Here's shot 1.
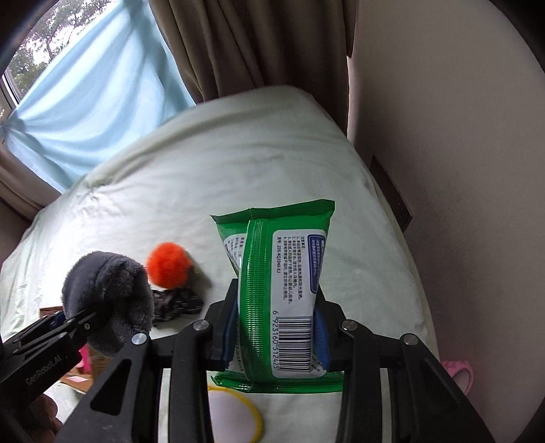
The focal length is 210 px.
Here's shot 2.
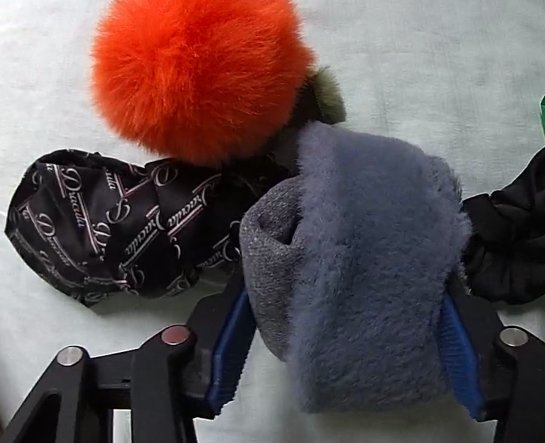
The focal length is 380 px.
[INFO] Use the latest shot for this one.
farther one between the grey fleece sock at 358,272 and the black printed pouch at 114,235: the black printed pouch
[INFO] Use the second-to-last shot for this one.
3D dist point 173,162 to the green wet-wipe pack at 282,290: 50.6 cm
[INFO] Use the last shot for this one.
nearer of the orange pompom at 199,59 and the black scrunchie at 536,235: the orange pompom
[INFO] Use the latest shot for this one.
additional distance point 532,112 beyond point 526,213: 2.5 cm
